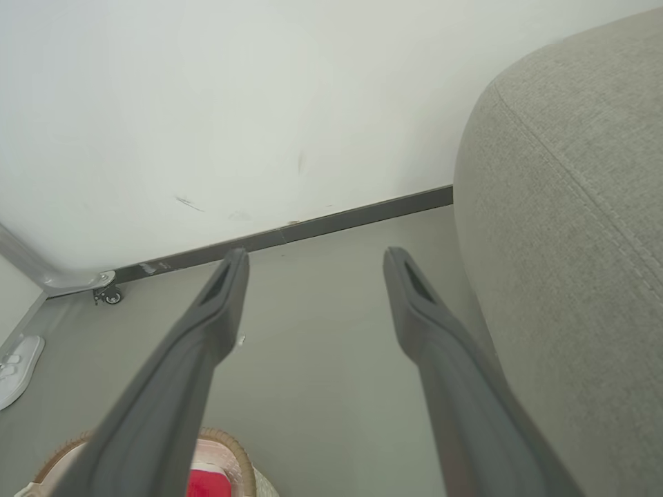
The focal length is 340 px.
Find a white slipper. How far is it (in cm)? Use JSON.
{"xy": [13, 373], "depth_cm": 73.6}
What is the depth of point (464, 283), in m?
0.551
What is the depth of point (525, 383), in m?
0.245
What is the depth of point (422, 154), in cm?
60.7
